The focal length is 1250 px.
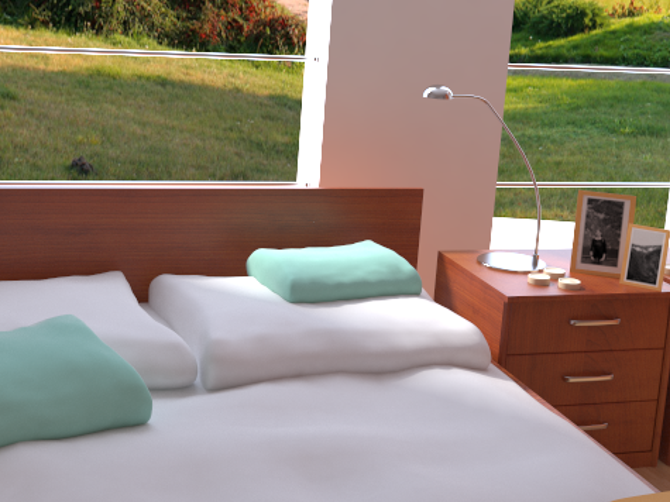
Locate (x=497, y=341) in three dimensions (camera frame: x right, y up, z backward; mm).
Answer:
(352, -196, -2750)

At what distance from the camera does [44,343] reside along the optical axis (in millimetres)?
2190

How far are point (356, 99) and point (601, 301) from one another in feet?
2.79

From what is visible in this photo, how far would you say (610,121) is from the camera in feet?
17.9

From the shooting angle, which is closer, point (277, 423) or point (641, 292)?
point (277, 423)

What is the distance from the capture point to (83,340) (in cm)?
223

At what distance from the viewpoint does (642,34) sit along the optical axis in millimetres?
5363

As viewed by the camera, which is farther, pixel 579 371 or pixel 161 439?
pixel 579 371

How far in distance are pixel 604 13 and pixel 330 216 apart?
276 centimetres

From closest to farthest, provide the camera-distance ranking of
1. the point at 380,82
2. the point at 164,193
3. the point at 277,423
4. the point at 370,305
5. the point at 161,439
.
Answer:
1. the point at 161,439
2. the point at 277,423
3. the point at 370,305
4. the point at 164,193
5. the point at 380,82

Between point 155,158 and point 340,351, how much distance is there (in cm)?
292

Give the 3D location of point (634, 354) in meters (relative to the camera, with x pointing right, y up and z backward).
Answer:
(0.68, -0.23, -2.87)

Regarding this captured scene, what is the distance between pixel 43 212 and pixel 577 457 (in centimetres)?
131

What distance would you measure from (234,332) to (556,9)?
3329 mm

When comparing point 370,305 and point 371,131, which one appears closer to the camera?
point 370,305

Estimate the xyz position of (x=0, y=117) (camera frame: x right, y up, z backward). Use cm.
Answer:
(-134, 54, -498)

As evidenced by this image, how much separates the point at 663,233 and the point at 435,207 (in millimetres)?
733

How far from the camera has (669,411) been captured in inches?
116

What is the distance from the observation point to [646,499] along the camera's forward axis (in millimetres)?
1984

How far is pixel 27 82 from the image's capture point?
4980 mm

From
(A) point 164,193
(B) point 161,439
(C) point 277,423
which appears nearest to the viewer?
(B) point 161,439

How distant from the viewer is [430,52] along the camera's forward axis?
10.7 ft

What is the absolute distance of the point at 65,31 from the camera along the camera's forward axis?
498 cm
